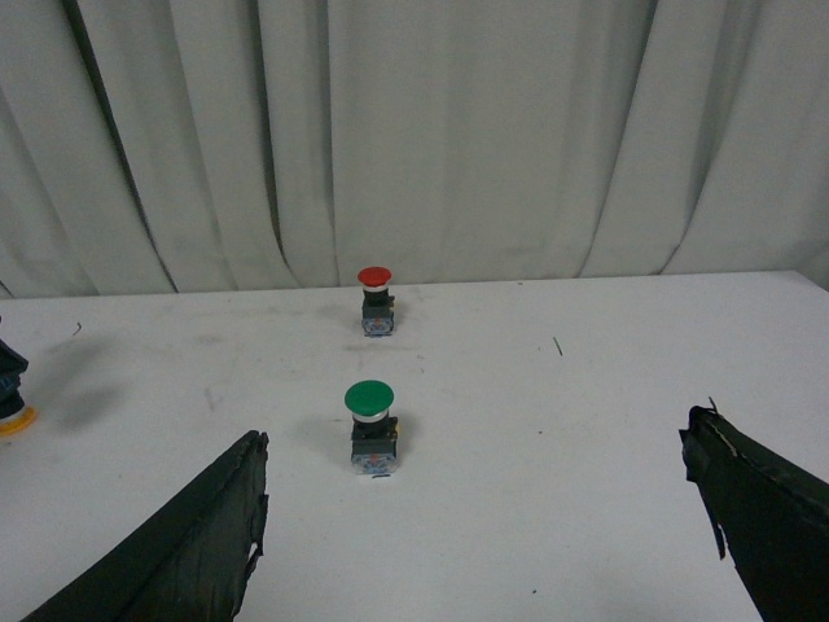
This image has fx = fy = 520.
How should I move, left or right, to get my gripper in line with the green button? Left
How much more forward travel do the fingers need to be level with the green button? 0.236 metres
